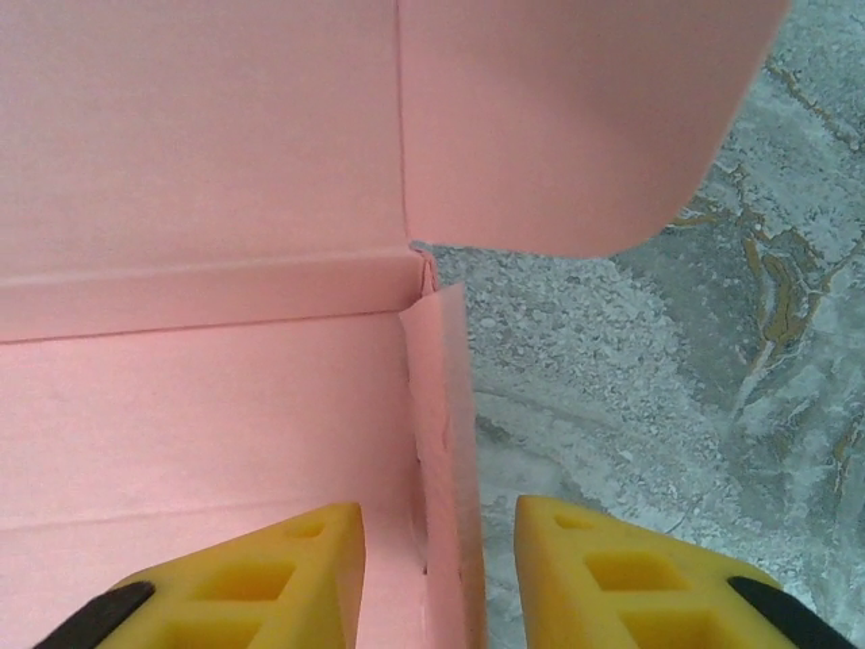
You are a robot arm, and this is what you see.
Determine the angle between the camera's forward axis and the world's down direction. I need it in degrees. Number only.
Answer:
5
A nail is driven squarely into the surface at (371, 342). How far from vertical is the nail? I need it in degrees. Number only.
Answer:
2
